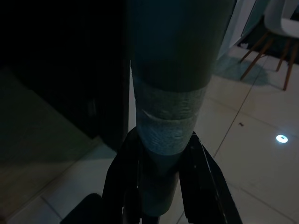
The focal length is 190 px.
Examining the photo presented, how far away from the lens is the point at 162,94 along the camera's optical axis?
56 millimetres

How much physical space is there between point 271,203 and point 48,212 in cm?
93.1

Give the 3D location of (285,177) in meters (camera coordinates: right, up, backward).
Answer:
(0.640, -0.318, -0.880)

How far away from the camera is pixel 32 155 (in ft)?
2.891

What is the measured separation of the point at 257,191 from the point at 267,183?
0.237 feet

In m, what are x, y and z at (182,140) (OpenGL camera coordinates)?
(0.012, -0.011, -0.067)

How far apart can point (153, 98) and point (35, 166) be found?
0.979 meters

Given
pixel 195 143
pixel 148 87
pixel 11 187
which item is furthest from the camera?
pixel 11 187

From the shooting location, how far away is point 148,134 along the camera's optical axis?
6.7 centimetres

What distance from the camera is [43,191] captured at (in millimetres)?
799

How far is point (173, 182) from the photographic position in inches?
3.44

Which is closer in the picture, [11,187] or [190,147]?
[190,147]

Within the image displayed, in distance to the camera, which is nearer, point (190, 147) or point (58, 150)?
point (190, 147)

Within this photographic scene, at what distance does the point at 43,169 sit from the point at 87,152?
198 mm

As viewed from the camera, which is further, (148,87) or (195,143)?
(195,143)

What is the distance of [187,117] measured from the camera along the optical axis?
0.060 m

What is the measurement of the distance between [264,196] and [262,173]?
0.107m

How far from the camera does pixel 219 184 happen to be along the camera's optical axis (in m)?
0.065

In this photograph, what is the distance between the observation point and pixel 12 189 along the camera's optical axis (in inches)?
31.36

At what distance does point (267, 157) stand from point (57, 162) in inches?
40.37

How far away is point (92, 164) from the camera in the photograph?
34.60 inches

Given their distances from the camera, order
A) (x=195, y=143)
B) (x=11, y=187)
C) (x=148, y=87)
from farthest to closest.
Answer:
(x=11, y=187) > (x=195, y=143) > (x=148, y=87)

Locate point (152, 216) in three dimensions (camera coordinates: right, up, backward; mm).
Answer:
(2, -60, -106)
